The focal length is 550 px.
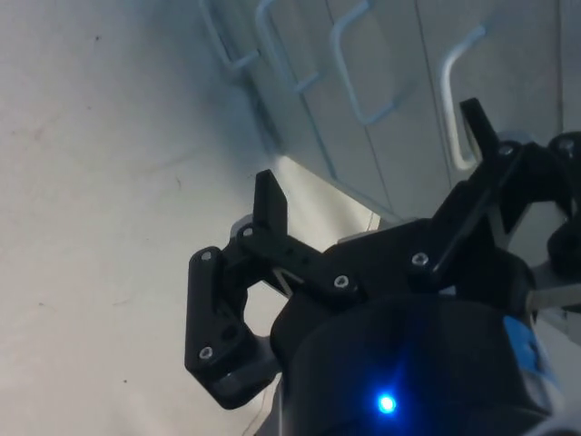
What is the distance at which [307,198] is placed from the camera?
2.023 feet

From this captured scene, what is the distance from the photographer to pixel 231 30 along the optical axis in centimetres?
45.9

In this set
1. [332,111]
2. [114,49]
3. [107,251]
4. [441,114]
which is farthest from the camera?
[107,251]

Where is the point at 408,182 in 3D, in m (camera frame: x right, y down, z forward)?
(0.081, -0.032, 0.385)

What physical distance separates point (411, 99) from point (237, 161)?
0.264m

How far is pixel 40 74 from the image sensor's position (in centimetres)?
41.7

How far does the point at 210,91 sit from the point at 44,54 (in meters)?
0.139

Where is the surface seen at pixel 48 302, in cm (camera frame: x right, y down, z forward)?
(-21.9, 6.7, 50.0)

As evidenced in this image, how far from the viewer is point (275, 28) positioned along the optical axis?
1.283 ft

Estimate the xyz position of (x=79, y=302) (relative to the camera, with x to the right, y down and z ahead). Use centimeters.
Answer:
(-19.8, 6.9, 51.8)

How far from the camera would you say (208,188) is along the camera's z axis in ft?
1.777

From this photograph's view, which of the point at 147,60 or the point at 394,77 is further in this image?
the point at 147,60

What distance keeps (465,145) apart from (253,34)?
0.221m

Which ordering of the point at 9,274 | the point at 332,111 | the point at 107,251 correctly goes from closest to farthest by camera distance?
the point at 332,111
the point at 9,274
the point at 107,251

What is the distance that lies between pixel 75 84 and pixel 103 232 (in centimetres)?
13.5

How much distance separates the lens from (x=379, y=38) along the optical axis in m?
0.298

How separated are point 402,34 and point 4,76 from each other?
11.53 inches

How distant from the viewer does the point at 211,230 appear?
22.33 inches

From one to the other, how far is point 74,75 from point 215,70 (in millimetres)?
119

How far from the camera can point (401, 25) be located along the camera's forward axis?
27.5cm

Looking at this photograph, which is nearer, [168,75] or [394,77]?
[394,77]

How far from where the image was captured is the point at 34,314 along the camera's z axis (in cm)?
49.9

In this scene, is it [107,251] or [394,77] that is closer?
[394,77]
